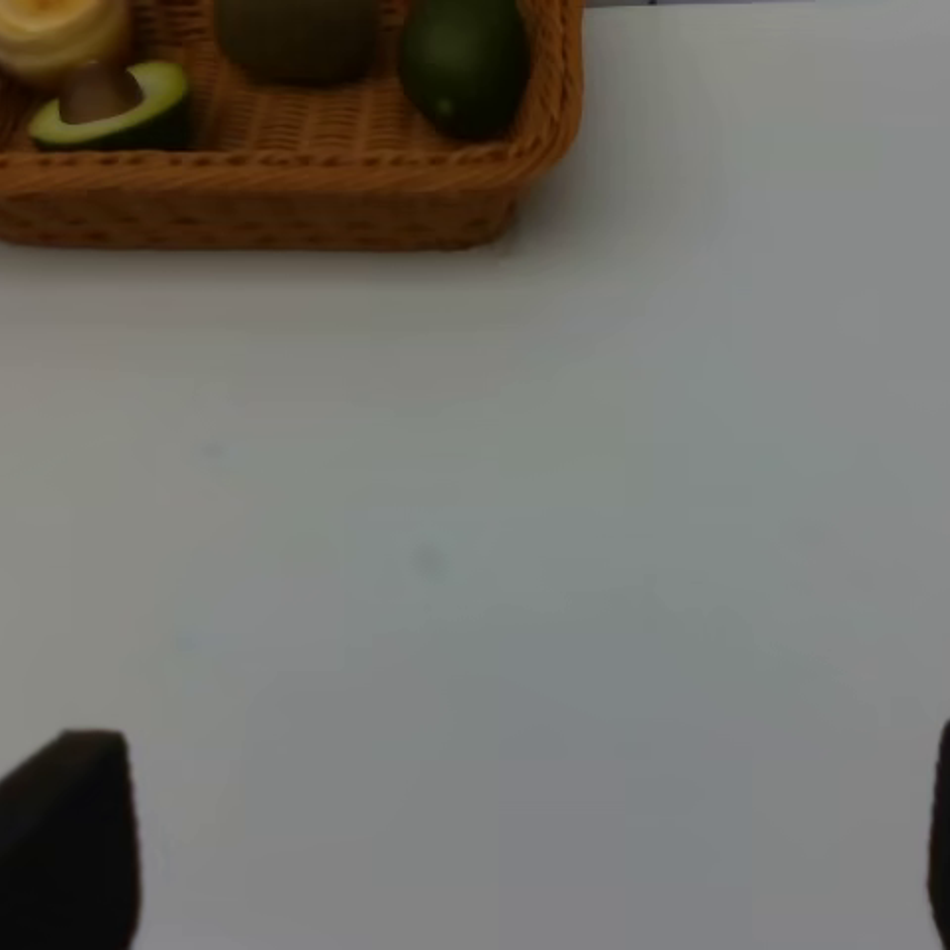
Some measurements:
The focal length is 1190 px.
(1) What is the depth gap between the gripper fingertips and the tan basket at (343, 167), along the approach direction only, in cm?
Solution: It's 36.6 centimetres.
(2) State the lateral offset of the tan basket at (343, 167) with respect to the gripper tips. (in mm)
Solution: It's 61 millimetres left.
